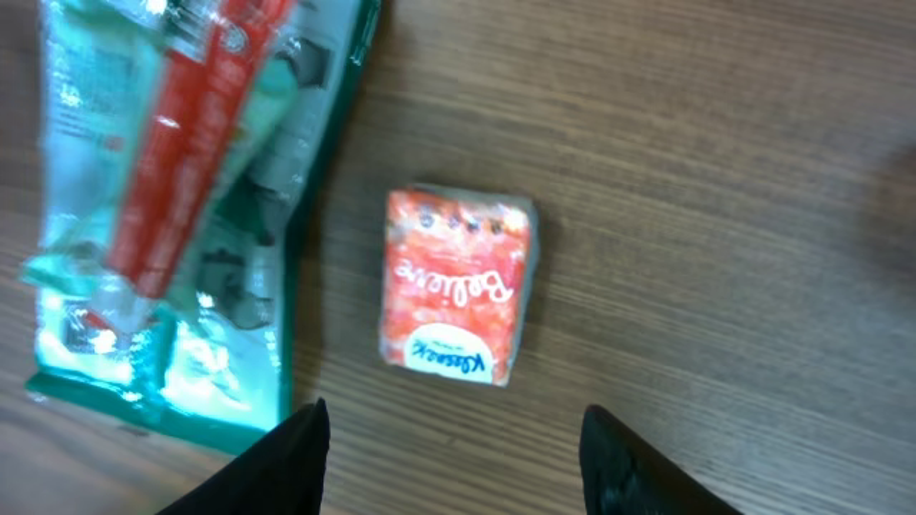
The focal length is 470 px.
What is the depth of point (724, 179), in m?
0.172
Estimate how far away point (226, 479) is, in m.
0.063
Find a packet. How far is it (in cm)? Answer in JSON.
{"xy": [463, 233], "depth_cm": 16.7}
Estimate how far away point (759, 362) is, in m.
0.189
